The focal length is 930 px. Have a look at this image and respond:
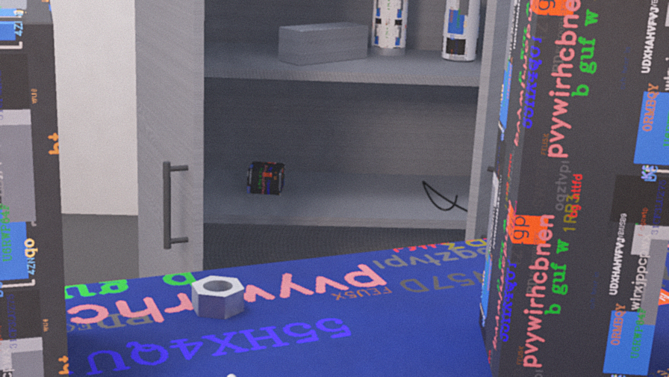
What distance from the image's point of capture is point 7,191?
36.2 cm

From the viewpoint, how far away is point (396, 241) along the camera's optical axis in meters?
2.009

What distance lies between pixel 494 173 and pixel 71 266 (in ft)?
8.183

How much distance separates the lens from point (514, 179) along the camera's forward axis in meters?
0.420

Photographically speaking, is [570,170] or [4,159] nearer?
[4,159]

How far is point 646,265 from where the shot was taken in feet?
1.372

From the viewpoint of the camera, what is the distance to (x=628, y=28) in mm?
388

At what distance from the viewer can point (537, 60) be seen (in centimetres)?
39.3

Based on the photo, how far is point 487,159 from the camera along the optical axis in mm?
1367

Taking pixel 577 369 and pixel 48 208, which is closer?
pixel 48 208

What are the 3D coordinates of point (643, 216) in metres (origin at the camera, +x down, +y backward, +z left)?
(0.012, -0.411, -0.136)

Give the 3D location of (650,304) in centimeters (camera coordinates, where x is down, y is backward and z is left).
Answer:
(5.2, -42.3, -14.4)

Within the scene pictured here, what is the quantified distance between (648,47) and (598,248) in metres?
0.091

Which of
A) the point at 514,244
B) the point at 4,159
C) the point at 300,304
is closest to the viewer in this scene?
the point at 4,159

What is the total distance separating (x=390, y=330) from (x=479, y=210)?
0.903 metres

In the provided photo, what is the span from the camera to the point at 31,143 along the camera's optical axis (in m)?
0.359

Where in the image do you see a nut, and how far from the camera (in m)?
(217,297), 0.498 m

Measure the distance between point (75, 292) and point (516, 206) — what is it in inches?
10.18
